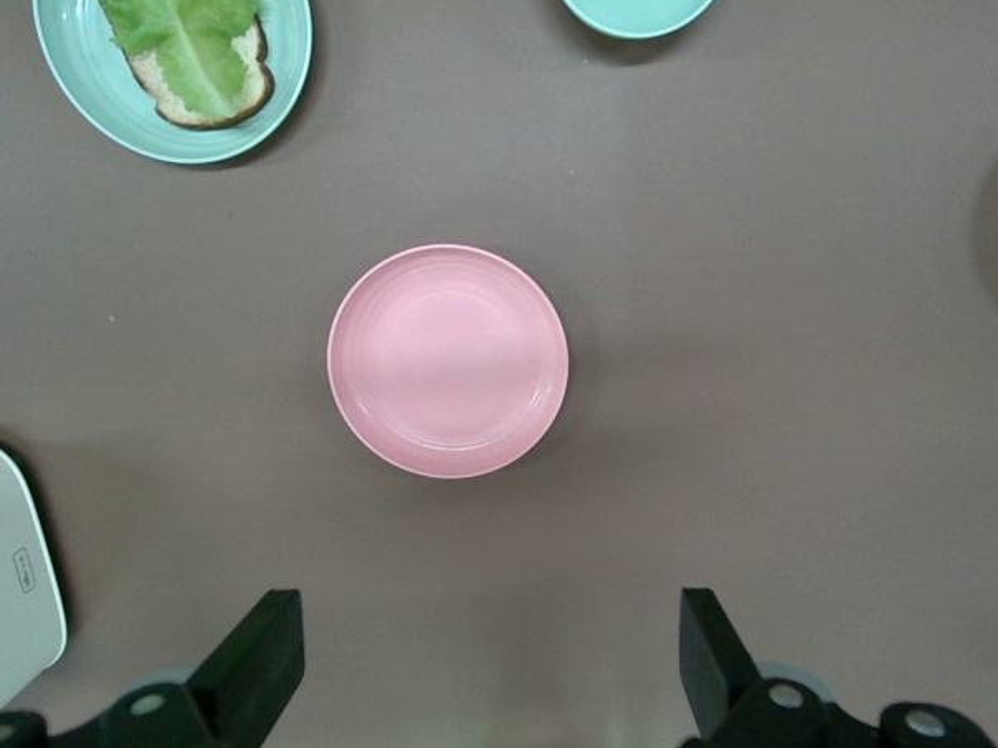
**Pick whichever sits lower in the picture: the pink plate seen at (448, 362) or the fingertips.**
In the picture, the fingertips appear lower than the pink plate seen at (448, 362).

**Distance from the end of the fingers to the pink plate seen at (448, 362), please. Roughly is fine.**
That's about 16in.

